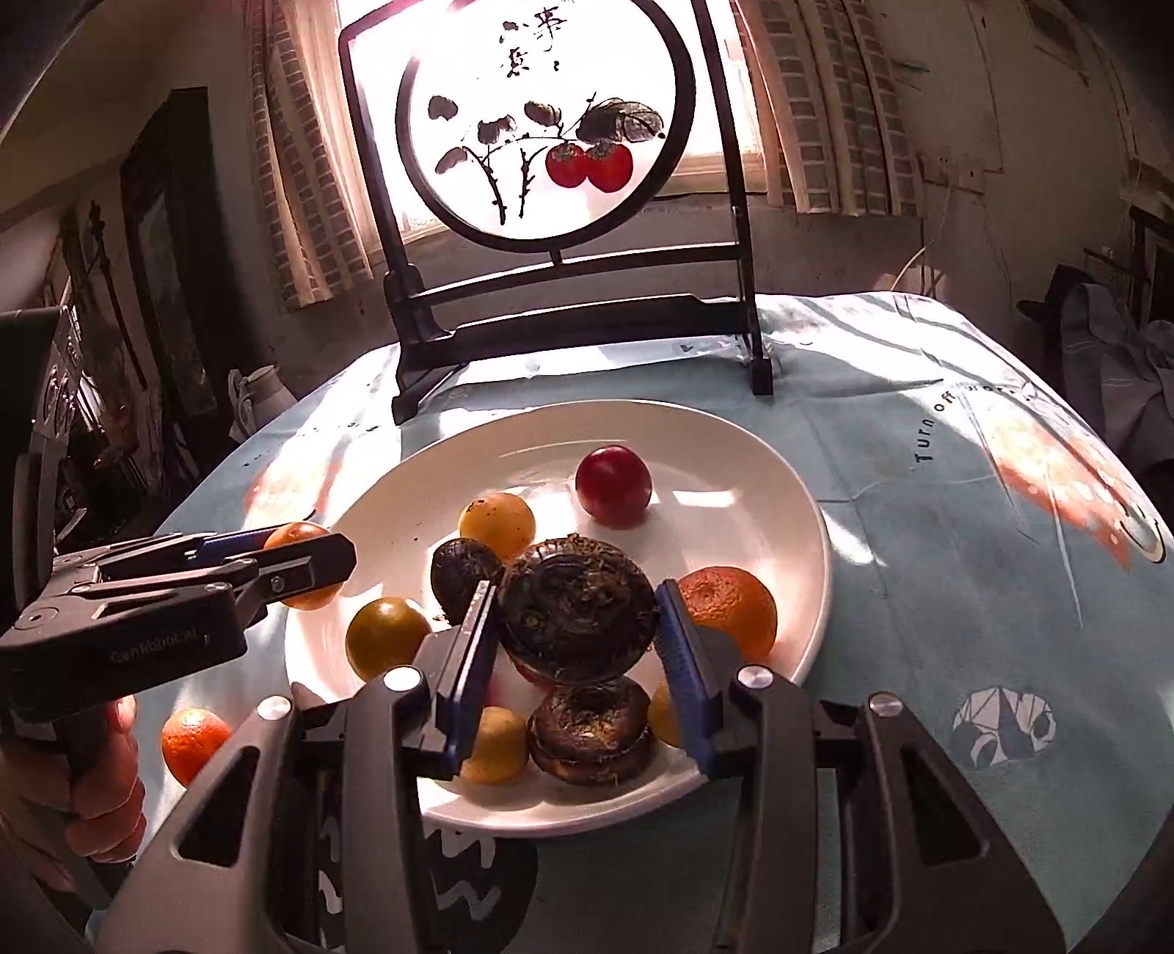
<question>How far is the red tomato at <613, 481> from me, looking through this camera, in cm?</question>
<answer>22.5 cm</answer>
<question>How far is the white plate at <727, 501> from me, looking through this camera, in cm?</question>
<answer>23.2 cm</answer>
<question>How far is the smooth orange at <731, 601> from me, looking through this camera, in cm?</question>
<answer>14.0 cm</answer>
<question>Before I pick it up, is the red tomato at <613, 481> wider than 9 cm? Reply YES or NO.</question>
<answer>NO</answer>
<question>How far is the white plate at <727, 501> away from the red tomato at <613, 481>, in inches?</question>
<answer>2.5 in</answer>
